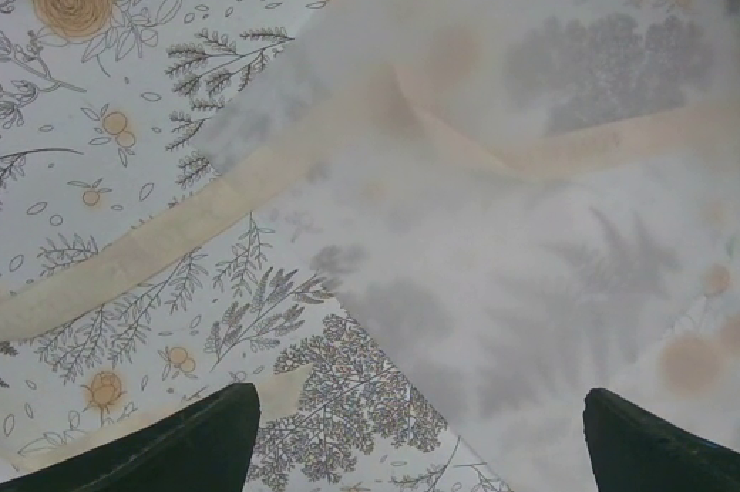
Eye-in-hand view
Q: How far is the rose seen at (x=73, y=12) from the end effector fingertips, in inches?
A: 11.8 inches
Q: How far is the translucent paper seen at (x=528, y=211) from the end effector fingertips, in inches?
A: 8.3 inches
